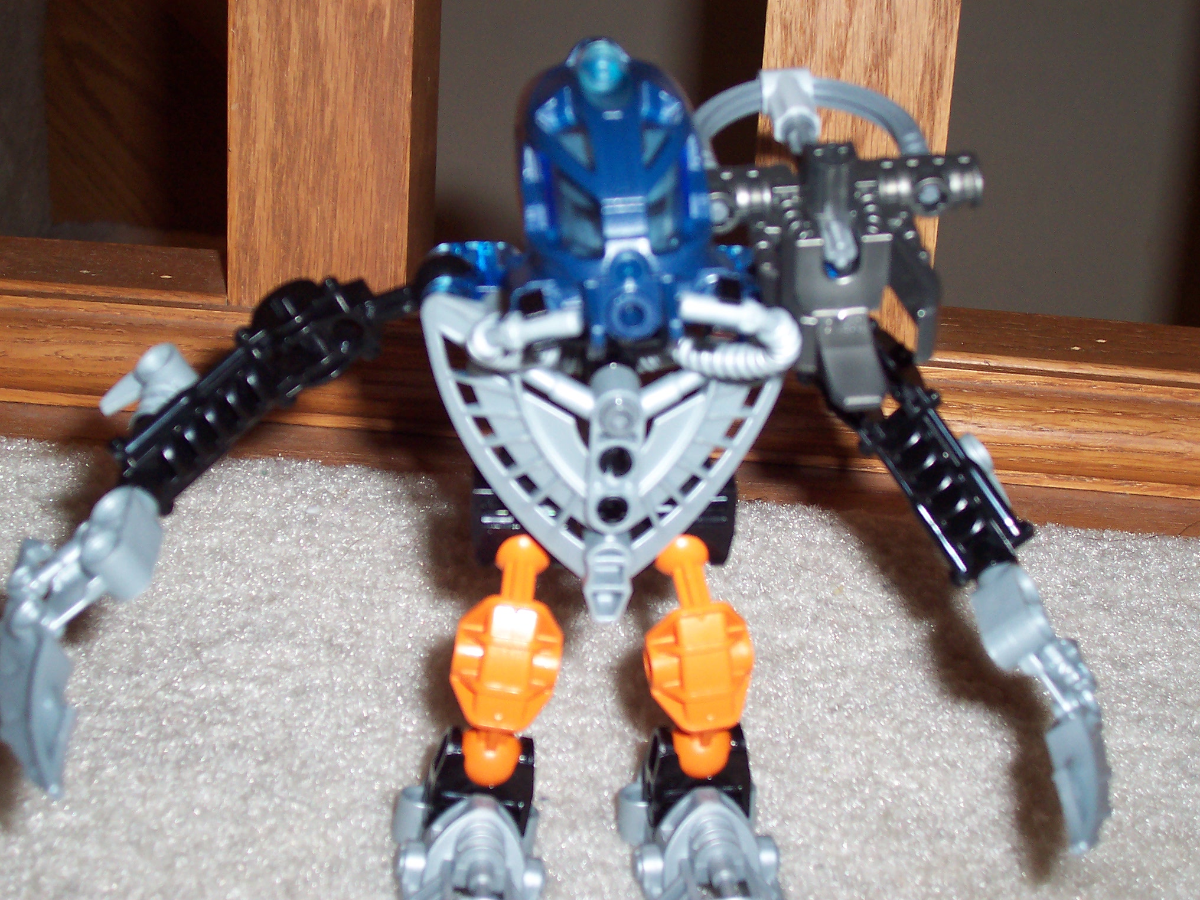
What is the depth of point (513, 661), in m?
0.349
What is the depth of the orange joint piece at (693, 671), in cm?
36.0
